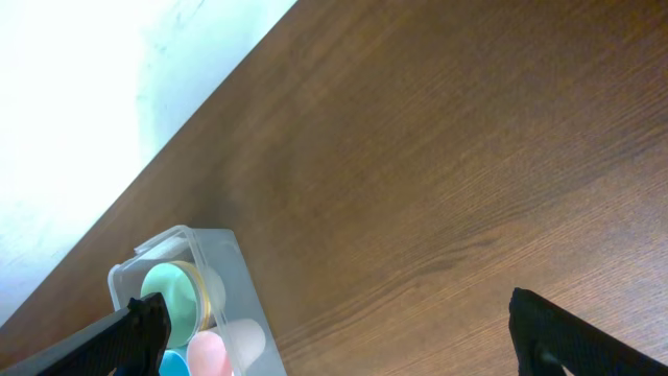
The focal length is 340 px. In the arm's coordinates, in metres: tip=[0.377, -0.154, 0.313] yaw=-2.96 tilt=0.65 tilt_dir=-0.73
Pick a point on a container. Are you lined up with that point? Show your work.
Container: at (203, 247)
Where the gripper would land if lowered straight down: (452, 237)
Error right in the picture: about -0.307 m
Error up in the picture: about -0.020 m
Picture right, in the arm's axes = (cos(yaw), sin(yaw)) = (cos(-2.96), sin(-2.96)) = (-0.984, -0.181)
Picture up, in the arm's axes = (-sin(yaw), cos(yaw)) = (0.181, -0.984)
Move = error right * picture right + error up * picture up = -0.307 * (-0.984, -0.181) + (-0.020) * (0.181, -0.984) = (0.298, 0.075) m
New position = tip + move = (0.377, -0.154) + (0.298, 0.075) = (0.675, -0.079) m
Distance to move = sqrt(0.298^2 + 0.075^2) = 0.307 m
Lined up (within 0.02 m)? 0.307 >= 0.02, so no
